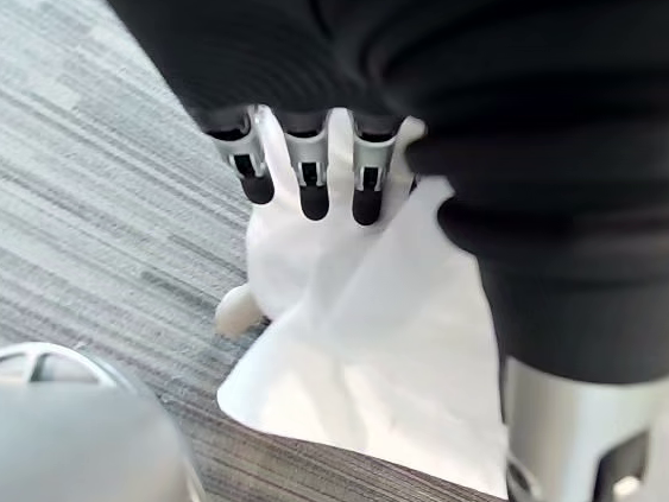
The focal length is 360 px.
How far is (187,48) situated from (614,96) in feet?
0.210

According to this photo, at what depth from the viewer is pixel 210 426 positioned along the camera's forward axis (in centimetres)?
50.6

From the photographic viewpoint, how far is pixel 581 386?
0.060m

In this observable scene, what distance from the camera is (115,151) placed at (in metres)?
0.539

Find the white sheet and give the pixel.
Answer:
(368, 342)

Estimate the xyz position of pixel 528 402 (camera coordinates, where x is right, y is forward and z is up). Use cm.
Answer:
(3.8, 6.8, -3.0)

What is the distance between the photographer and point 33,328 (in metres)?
0.483

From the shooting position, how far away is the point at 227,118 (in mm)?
109

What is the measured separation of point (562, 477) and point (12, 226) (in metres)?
0.645

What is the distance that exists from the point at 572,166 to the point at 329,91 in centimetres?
4.7

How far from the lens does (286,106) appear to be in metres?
0.080

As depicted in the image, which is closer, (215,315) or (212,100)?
(212,100)

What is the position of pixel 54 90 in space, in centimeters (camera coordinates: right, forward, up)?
(-40.0, 53.6, 22.9)

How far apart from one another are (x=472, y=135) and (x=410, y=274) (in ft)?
0.327

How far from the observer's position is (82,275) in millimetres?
505

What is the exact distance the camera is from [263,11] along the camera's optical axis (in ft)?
0.167

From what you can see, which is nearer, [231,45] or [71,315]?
[231,45]

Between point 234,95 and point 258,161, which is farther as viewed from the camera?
point 258,161
